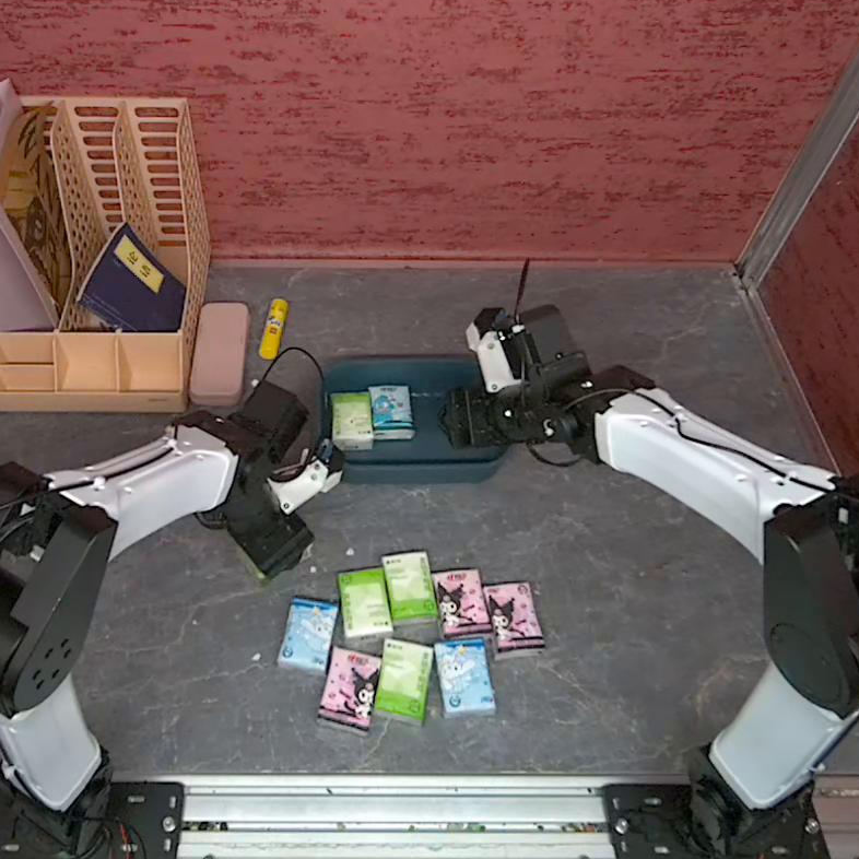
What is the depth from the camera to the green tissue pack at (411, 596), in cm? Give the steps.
Real size: about 9.7 cm
Edge pixels: (404, 552), (418, 641)
Apparent size = sqrt((418 - 404)^2 + (641 - 552)^2) = 90 px
Focal length: about 790 px
Distance = focal length * real size / apparent size = 790 * 9.7 / 90 = 85.1 cm
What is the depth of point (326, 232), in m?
1.229
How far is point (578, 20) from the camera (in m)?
0.960
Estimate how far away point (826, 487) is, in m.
0.509
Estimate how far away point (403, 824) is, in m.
0.769
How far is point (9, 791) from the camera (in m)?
0.643
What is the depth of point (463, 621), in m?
0.858
